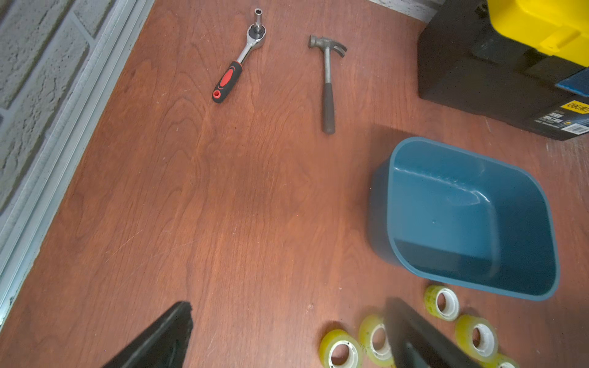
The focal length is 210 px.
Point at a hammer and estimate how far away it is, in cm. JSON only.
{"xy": [326, 44], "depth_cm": 35.5}
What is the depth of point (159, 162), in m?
0.273
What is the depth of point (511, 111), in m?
0.365
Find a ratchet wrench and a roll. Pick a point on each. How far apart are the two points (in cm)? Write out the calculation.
Ratchet wrench: at (256, 31), depth ≈ 33.3 cm
Roll: at (338, 338), depth ≈ 24.8 cm
Gap in the image plane ≈ 42.1 cm
Depth gap = 33.3 - 24.8 = 8.5 cm
Total distance = √(gap in the image plane² + depth gap²) = √(42.1² + 8.5²) = 42.9 cm
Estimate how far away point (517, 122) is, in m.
0.390
